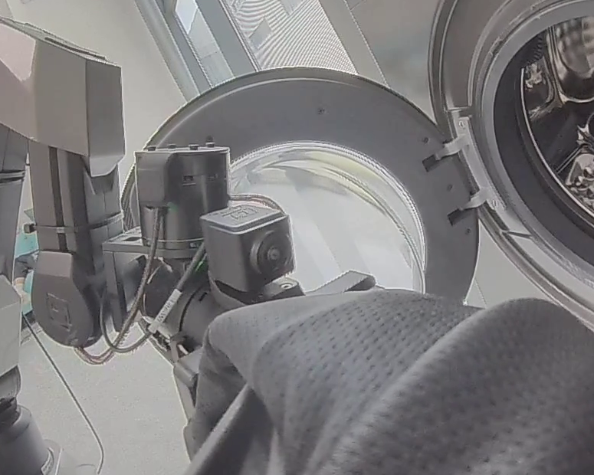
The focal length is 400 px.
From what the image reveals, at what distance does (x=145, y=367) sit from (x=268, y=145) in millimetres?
1398

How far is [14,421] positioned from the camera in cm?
33.2

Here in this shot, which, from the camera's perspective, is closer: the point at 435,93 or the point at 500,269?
the point at 435,93

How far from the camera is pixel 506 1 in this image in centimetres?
27.7

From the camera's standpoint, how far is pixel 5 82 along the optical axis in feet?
0.613

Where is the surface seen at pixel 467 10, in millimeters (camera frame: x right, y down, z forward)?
(165, -211, 318)

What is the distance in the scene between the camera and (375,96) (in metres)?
0.419

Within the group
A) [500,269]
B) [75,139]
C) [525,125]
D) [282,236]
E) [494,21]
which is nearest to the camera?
[282,236]

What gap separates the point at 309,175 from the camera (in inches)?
17.22

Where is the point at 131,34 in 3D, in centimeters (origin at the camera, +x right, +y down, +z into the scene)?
(-174.7, -201.6, 356.6)

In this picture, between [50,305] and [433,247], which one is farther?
[433,247]

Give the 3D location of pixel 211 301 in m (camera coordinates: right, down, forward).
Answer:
(-0.041, 0.032, 0.195)

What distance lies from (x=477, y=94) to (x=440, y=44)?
6.9 centimetres

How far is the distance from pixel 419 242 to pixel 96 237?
363mm

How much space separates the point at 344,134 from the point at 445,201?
0.148m

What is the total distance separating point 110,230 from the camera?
0.796 ft

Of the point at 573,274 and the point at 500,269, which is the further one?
the point at 500,269

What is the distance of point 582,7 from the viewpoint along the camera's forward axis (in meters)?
0.220

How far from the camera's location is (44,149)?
0.685 ft

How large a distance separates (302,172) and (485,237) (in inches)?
11.02

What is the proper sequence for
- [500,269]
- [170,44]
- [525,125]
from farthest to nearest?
[170,44] → [500,269] → [525,125]

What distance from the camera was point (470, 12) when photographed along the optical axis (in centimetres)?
31.7

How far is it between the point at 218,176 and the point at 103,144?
7.5cm
